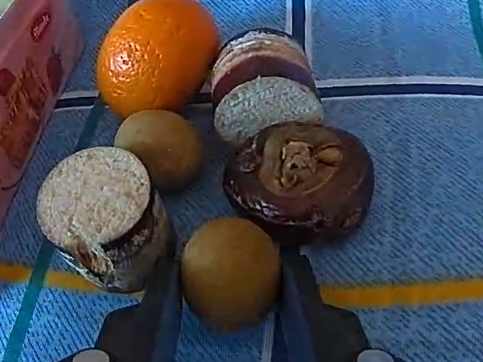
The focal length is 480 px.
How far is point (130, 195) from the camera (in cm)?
12.0
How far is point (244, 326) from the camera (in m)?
0.113
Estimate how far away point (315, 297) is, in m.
0.099
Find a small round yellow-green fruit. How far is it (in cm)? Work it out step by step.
Location: (231, 272)
Edges: (227, 217), (235, 331)
Span in the image = √((235 - 227)² + (331 - 217)²) = 114 px
Physical span ≈ 2.8 cm
Distance = focal length · physical span / span in the image = 480 · 2.8 / 114 = 11.8 cm
